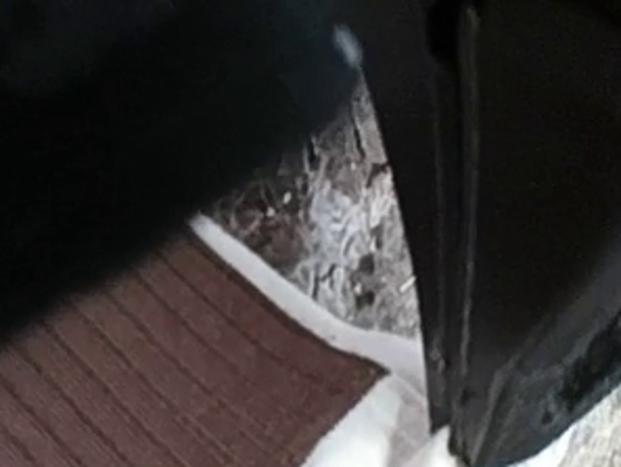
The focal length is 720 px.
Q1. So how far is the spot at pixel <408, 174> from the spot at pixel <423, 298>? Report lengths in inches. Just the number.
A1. 0.8

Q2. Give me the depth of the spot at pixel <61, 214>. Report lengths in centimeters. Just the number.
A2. 2.9

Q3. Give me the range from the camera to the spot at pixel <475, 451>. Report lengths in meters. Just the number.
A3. 0.099

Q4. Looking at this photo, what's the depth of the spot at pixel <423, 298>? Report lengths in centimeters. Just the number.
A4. 9.3

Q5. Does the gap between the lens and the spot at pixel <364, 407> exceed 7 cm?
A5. Yes.

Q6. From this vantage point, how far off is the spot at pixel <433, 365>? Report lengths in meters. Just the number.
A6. 0.099

